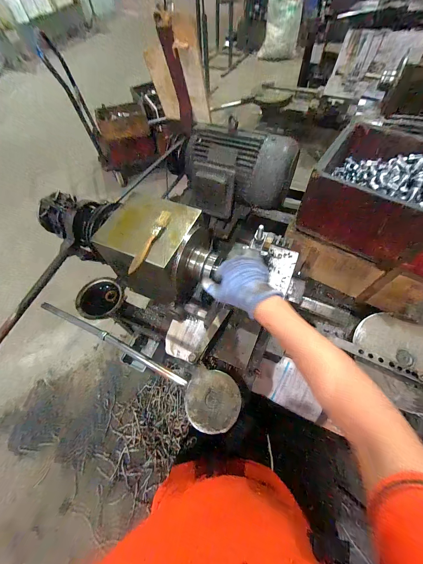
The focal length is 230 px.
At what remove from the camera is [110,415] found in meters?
1.190

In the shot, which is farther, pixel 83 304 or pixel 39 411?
pixel 39 411

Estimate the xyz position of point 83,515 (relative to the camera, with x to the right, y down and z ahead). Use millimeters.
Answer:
(-568, 1033, 1021)

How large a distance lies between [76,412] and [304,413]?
1.220 meters

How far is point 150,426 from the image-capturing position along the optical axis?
1.138m

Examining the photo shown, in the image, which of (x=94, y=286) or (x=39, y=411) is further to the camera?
(x=39, y=411)

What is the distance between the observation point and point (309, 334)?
317 mm

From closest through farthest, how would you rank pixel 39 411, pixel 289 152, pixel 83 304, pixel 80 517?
pixel 289 152 < pixel 83 304 < pixel 80 517 < pixel 39 411

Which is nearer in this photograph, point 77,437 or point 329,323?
point 329,323

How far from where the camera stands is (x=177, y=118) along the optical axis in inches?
34.25

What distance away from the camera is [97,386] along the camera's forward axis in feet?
4.193

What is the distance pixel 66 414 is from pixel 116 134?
2.080 meters

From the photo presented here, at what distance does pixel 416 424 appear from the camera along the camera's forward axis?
51.0cm

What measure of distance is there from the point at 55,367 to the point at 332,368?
4.969ft

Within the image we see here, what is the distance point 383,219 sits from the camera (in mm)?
465

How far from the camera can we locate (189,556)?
26.3 cm

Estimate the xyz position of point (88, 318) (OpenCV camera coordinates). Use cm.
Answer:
(-34.6, 10.2, 65.1)

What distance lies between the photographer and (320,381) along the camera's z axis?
28.7 centimetres

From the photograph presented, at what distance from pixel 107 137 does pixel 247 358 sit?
7.201ft

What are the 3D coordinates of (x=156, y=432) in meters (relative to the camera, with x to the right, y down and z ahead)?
(-0.265, 0.732, 1.120)

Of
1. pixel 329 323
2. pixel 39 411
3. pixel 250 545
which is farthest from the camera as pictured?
pixel 39 411

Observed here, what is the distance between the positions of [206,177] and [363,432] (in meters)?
0.599

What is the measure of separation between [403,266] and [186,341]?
1.779 feet
